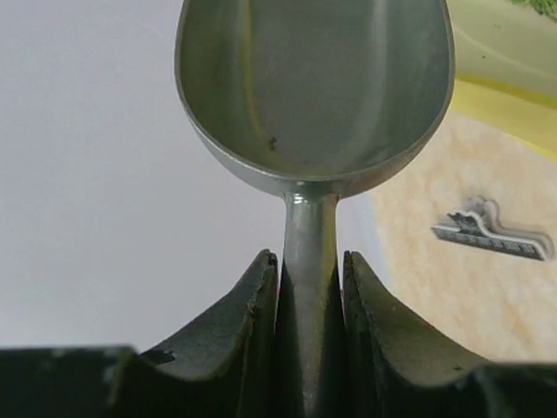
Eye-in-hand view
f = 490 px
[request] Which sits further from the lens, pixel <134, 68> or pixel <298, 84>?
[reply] pixel <134, 68>
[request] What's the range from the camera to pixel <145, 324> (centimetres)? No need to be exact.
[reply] 62 centimeters
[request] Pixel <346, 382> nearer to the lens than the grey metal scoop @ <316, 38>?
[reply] yep
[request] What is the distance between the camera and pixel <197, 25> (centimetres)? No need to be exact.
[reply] 16 centimeters
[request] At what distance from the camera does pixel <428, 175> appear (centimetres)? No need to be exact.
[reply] 48 centimeters
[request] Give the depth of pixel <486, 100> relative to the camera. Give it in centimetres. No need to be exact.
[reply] 21 centimeters
